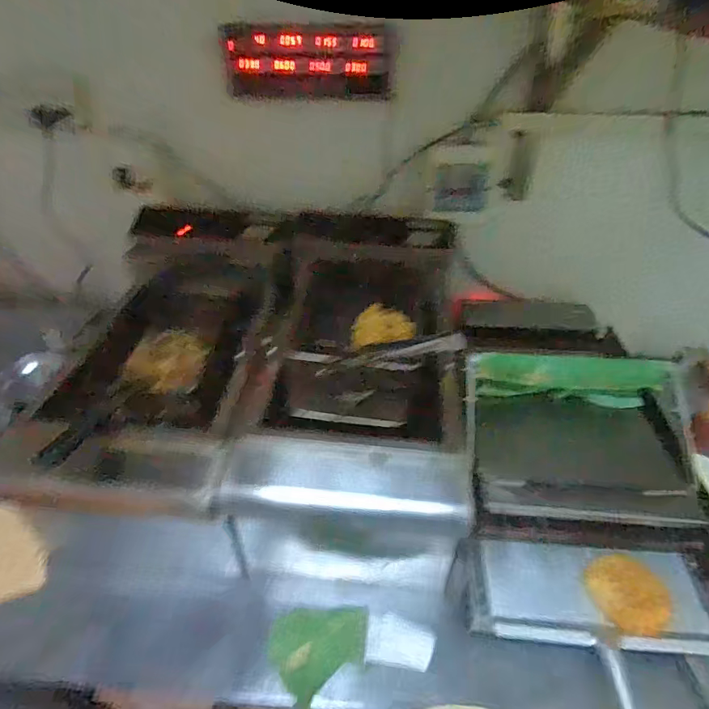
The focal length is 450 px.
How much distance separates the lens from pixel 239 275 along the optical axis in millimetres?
945

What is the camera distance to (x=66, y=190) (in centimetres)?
100.1

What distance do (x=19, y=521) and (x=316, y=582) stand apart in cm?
57.7

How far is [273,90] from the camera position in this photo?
839mm

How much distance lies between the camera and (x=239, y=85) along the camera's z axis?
832 mm

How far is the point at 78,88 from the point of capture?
2.937ft

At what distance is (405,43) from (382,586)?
91.2 cm

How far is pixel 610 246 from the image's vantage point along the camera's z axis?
1.097 metres

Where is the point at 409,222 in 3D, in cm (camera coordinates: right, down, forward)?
(11.8, -27.9, 95.6)

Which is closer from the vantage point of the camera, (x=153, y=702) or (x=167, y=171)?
(x=167, y=171)

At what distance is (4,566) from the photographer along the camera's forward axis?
82.0 centimetres

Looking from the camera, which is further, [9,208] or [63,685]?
[9,208]

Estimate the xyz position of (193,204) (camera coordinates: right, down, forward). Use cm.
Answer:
(-33.5, -31.2, 93.6)

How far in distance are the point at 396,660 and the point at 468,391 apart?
1.391ft

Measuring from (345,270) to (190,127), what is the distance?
414mm

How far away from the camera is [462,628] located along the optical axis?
67.6cm

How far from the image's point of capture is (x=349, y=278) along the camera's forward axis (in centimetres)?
98.6

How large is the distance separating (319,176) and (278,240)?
0.504ft

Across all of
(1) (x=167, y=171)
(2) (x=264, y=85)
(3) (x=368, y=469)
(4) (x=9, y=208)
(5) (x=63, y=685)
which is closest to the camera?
(3) (x=368, y=469)

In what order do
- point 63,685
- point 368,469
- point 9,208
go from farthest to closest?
point 9,208 → point 63,685 → point 368,469

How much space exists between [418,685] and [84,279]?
44.54 inches

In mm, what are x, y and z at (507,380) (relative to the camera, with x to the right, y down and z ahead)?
(288, 50, 851)
